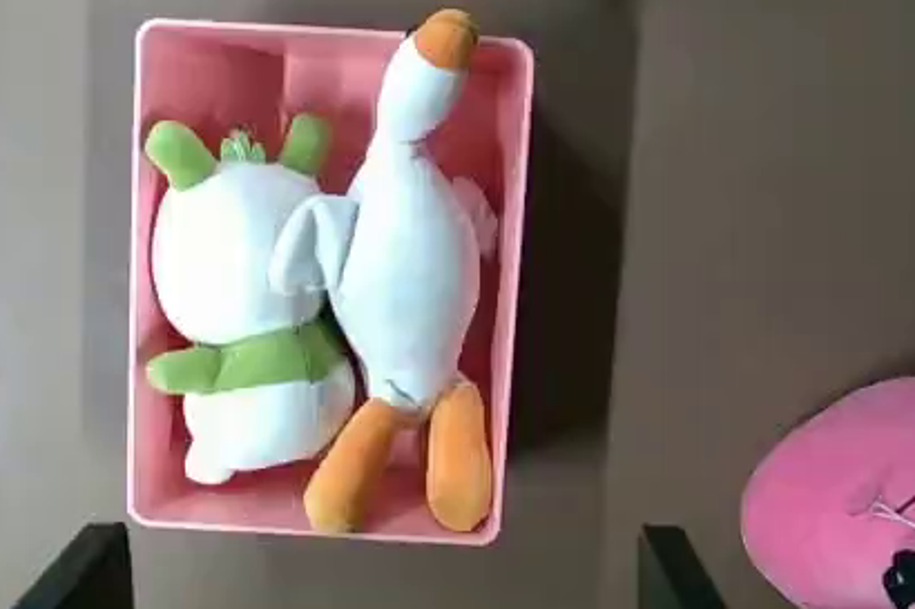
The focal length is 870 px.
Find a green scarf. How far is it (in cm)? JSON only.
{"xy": [304, 351], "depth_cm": 55.0}
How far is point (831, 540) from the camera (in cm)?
53.9
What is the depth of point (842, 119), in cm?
61.7
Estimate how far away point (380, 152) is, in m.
0.553
